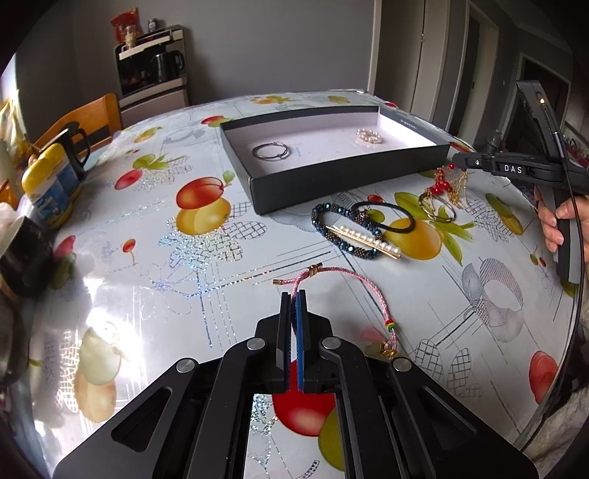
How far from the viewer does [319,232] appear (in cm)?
19.5

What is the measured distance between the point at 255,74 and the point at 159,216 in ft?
4.492

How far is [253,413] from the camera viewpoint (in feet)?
0.328

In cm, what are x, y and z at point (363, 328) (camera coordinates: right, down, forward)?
(4.5, 5.8, 13.6)

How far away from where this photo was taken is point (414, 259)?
17.4cm

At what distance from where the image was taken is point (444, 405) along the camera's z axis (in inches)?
1.70

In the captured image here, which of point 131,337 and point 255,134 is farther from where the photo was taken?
point 255,134

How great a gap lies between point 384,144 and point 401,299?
26.7 centimetres

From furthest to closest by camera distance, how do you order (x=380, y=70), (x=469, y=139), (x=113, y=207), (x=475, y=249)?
(x=469, y=139) > (x=380, y=70) > (x=113, y=207) > (x=475, y=249)

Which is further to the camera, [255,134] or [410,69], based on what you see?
[410,69]

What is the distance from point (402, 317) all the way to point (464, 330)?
0.057 metres

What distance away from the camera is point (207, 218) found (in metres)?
0.208

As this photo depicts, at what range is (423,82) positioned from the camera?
1.640 metres

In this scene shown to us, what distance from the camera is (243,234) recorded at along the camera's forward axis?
0.193 meters

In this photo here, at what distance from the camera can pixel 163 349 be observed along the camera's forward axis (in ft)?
0.402

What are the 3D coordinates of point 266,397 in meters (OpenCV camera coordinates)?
(-0.016, 0.091, 0.107)

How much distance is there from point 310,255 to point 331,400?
108mm

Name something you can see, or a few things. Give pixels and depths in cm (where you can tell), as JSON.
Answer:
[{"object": "pearl hairpin", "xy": [368, 241], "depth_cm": 17.6}, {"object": "dark beaded bracelet", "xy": [320, 217]}, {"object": "black hair tie", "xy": [390, 217]}, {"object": "gold hoop", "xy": [436, 208]}, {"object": "pink cord bracelet", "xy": [363, 284]}, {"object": "black box", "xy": [331, 184], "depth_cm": 21.8}]
